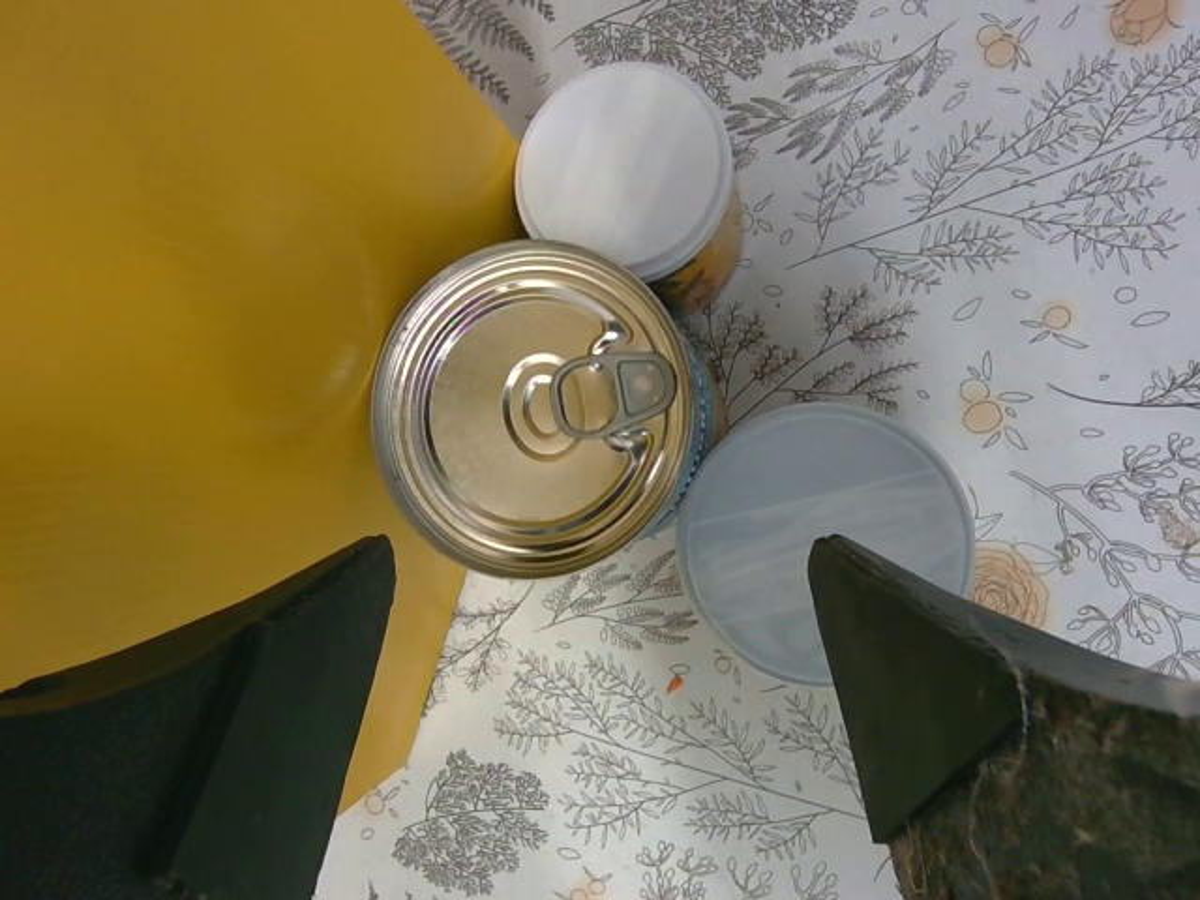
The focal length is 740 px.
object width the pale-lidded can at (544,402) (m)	0.084
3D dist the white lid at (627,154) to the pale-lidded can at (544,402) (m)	0.083
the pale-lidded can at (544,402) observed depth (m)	0.188
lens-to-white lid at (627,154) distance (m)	0.216
